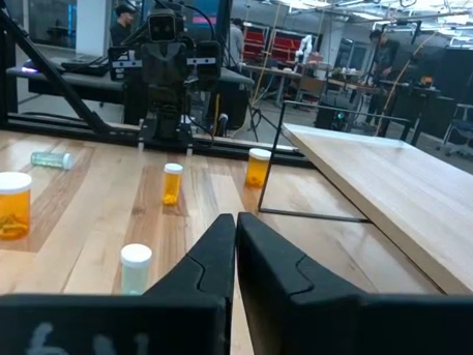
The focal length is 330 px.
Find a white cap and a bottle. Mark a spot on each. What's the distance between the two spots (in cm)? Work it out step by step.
White cap: pixel (9, 182), depth ≈ 36.1 cm
Bottle: pixel (45, 158), depth ≈ 58.0 cm
Offset across the image ≈ 7.4 cm
Depth offset = 58.0 - 36.1 = 21.9 cm
Distance = √(offset across the image² + depth offset²) = √(7.4² + 21.9²) = 23.1 cm
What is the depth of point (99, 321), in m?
0.03
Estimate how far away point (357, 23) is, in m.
4.48
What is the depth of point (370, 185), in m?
0.29
